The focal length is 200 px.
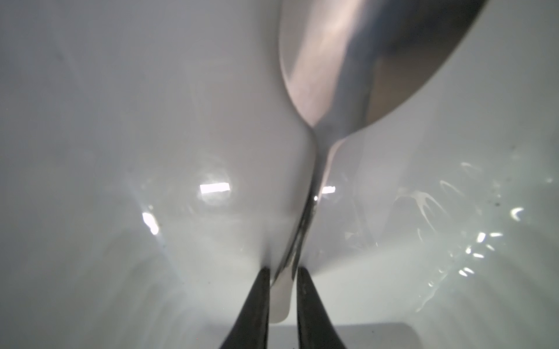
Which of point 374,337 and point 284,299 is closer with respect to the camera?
point 284,299

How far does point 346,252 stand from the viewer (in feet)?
0.29

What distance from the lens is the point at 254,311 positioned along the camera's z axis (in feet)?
0.22

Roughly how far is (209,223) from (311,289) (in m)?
0.05

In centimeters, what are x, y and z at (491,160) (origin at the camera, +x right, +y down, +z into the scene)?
(6.5, -0.2, 6.1)

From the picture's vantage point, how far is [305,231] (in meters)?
0.08

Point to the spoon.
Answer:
(348, 60)

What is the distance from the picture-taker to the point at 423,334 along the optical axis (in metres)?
0.12

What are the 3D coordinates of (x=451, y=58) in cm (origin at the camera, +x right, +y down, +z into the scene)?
(3.9, -2.4, 4.5)

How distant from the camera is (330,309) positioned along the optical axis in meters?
0.12

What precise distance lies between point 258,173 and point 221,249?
43mm

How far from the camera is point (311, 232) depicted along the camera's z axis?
0.08m

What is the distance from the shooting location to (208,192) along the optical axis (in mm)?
68

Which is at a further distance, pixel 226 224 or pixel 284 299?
pixel 284 299

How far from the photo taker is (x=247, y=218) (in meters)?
0.08

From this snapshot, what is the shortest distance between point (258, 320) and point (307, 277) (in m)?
0.03

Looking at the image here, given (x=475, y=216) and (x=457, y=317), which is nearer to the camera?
(x=475, y=216)
